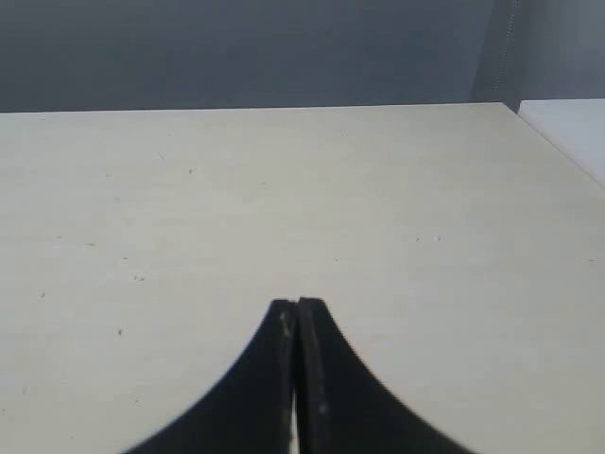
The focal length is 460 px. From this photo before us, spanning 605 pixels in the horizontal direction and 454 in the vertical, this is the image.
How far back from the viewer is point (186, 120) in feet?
2.058

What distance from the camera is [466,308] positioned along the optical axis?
354 mm

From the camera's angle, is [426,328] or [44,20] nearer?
[426,328]

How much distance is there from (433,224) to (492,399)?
18.1cm

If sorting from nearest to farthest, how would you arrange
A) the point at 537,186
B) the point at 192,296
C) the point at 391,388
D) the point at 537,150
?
the point at 391,388, the point at 192,296, the point at 537,186, the point at 537,150

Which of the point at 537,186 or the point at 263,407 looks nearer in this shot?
the point at 263,407

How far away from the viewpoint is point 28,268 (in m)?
0.387

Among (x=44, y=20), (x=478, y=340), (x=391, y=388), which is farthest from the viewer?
(x=44, y=20)

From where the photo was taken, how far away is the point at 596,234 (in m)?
0.433

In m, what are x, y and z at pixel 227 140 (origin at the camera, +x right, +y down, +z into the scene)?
(-0.092, -0.083, 0.582)

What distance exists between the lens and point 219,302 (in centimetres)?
35.7

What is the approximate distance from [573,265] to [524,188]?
120 mm

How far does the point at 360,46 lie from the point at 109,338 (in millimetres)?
707

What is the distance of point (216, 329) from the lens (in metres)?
0.335

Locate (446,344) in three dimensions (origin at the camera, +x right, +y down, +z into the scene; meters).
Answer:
(0.101, 0.096, 0.326)

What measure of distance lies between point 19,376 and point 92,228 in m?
0.158

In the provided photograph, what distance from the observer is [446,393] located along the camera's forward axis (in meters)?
0.295

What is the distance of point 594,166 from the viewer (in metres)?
0.529

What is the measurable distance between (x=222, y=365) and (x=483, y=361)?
17.5 cm

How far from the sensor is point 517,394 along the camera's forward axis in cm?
29.5

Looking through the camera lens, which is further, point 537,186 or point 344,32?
point 344,32

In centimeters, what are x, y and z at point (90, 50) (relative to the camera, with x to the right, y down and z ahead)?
(-35.6, -26.4, 79.4)

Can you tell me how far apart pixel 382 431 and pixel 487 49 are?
985 millimetres
